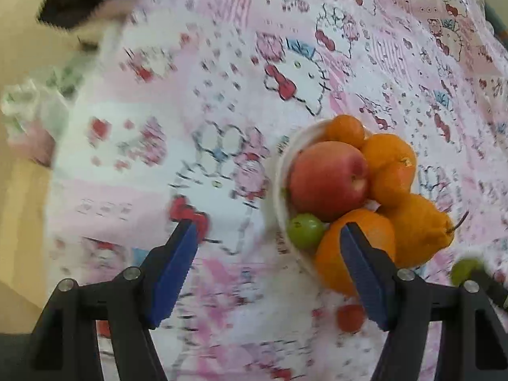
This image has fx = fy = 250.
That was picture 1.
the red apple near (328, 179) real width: 80 mm.
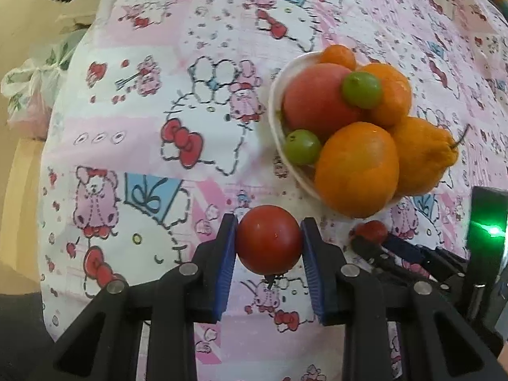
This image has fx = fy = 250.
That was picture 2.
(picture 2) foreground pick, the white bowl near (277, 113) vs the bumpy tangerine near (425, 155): The bumpy tangerine.
